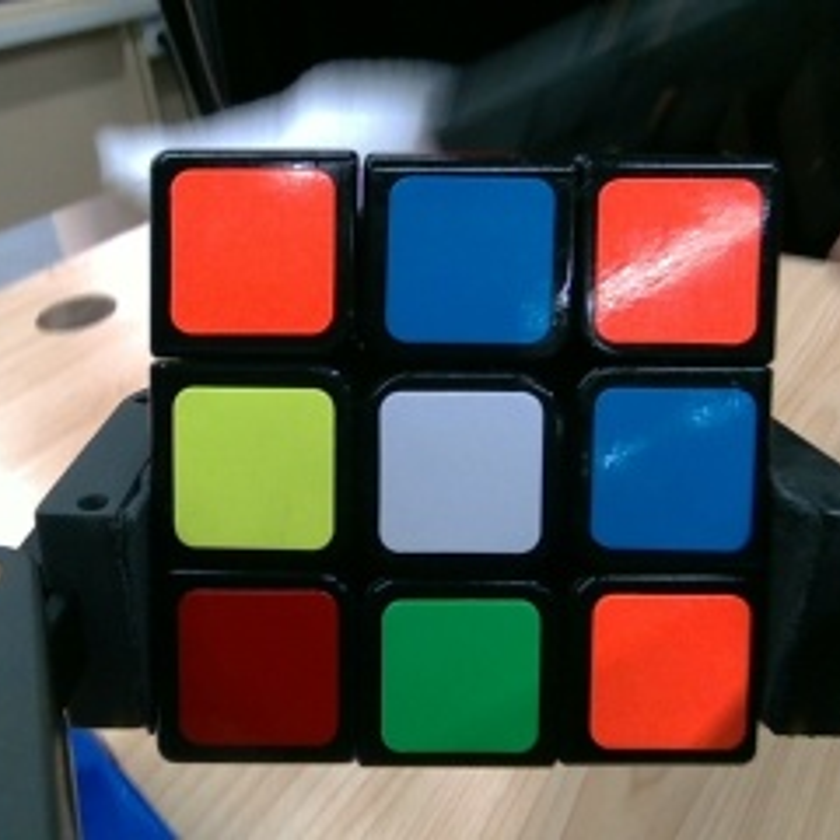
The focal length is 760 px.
Give your best guess for how wide the cube is. (in cm) Number only. 5.8
Report the depth value at the cube. (in cm) Number only. 7.3
